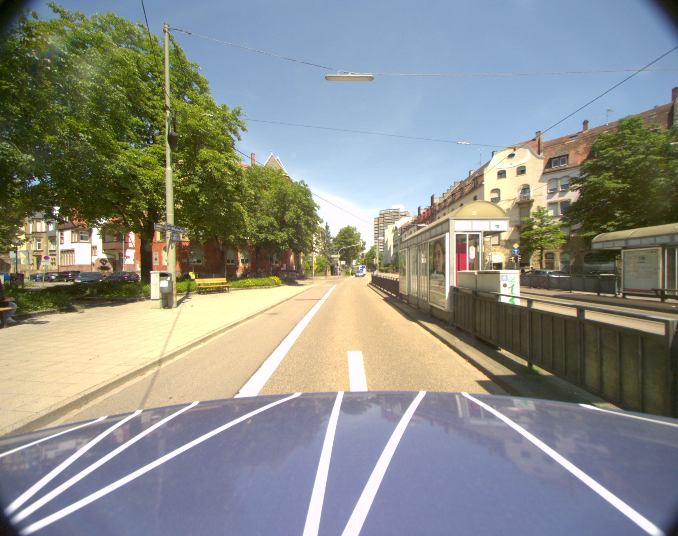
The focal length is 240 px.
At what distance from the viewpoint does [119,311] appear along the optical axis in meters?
8.69

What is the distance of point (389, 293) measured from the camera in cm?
1369

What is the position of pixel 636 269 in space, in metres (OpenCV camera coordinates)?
(12.35, 0.07, 9.88)

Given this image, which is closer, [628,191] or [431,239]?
[431,239]

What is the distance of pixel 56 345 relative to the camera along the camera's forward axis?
16.3 feet

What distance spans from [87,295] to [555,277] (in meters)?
26.8

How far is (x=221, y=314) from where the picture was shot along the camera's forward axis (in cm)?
862

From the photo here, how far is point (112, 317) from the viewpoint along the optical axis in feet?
25.0

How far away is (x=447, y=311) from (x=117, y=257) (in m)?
55.8

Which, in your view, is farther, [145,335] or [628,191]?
[628,191]

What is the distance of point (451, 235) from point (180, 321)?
7.98m

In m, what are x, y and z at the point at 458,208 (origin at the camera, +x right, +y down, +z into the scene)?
(23.98, -11.90, 48.32)

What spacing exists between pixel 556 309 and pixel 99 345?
14079 mm

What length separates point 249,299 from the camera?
12984 mm

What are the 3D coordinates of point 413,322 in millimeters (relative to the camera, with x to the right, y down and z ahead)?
(2162, 1580, 6960)

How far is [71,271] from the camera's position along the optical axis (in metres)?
35.0

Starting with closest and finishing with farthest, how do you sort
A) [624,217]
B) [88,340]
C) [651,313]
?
[88,340]
[651,313]
[624,217]

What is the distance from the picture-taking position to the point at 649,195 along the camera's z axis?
61.4 feet

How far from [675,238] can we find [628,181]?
1617 centimetres

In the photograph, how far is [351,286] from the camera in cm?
2295

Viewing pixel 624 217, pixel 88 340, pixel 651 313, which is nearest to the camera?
pixel 88 340

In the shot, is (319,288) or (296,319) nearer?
(296,319)

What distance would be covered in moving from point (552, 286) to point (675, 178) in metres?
10.4
